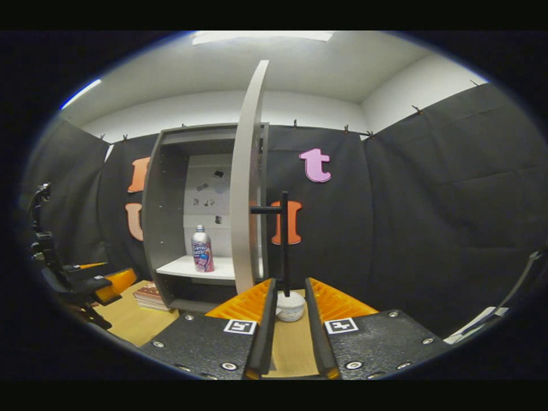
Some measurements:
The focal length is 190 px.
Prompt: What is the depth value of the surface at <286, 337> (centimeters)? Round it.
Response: Approx. 47 cm.

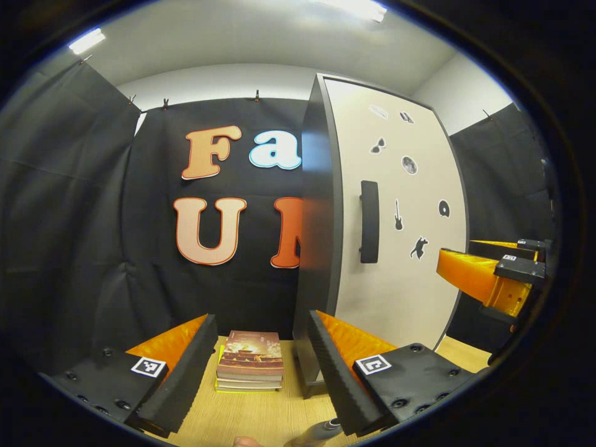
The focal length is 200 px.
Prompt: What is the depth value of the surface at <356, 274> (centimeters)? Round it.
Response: Approx. 32 cm.

